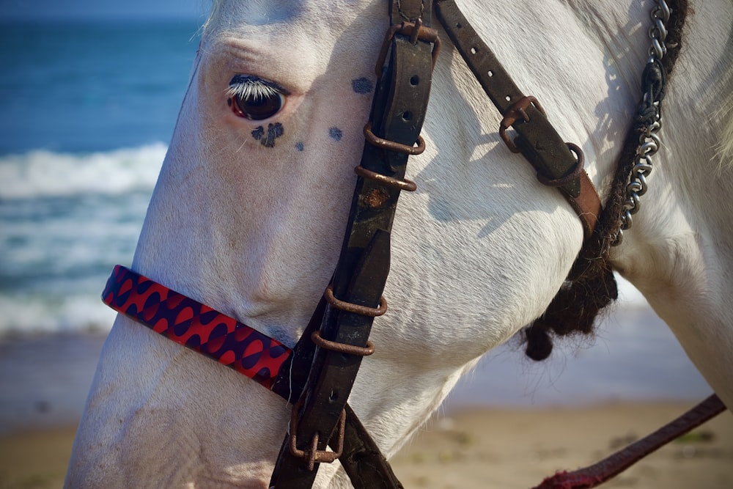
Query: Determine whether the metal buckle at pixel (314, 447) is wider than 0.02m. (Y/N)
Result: Y.
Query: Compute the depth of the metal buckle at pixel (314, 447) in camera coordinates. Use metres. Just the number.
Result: 0.649
